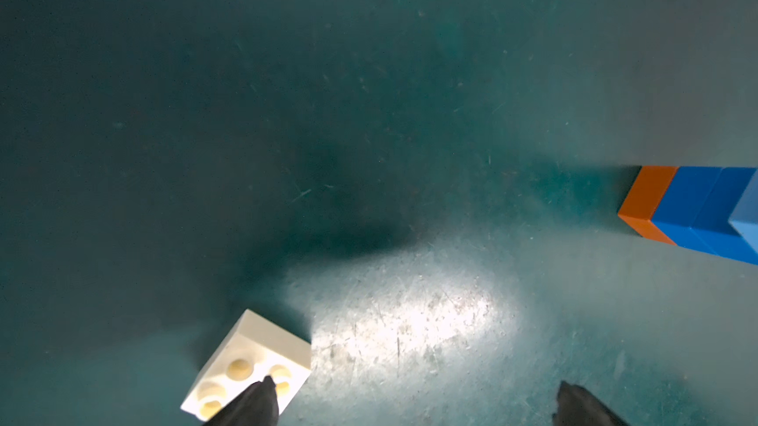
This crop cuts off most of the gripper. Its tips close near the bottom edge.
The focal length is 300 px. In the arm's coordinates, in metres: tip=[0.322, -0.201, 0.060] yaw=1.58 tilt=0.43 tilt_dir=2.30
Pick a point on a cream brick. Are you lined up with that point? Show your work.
Cream brick: at (256, 359)
Spot straight below the gripper: (385, 330)
Gap right in the picture ≈ -0.051 m
Gap up in the picture ≈ 0.007 m (measured in the arm's xy plane; from this camera angle, the point appears below the landing spot)
Picture right, in the arm's axes = (cos(yaw), sin(yaw)) = (cos(1.58), sin(1.58)) = (-0.009, 1.000)
Picture up, in the arm's axes = (-sin(yaw), cos(yaw)) = (-1.000, -0.009)
Move = gap right × picture right + gap up × picture up = -0.051 × (-0.009, 1.000) + 0.007 × (-1.000, -0.009) = (-0.007, -0.051) m
New position = tip + move = (0.322, -0.201) + (-0.007, -0.051) = (0.315, -0.252) m
Length of the move = √((-0.007)² + (-0.051)²) = 0.051 m
Lined up (within 0.02 m)? 0.051 ≥ 0.02, so no
